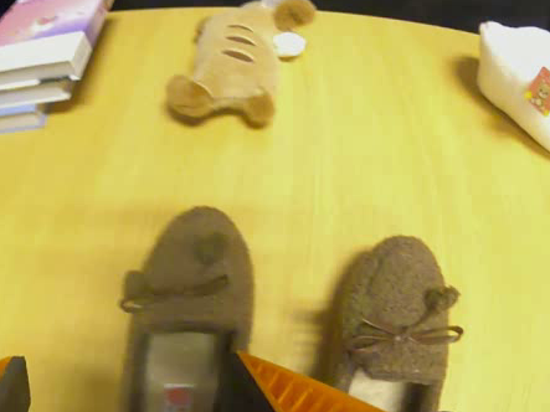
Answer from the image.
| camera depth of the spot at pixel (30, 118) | 41.5 centimetres |
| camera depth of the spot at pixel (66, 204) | 36.5 centimetres |
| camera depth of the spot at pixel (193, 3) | 64.1 centimetres |
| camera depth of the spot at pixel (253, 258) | 34.3 centimetres |
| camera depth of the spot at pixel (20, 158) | 39.9 centimetres |
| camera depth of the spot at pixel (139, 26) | 57.9 centimetres |
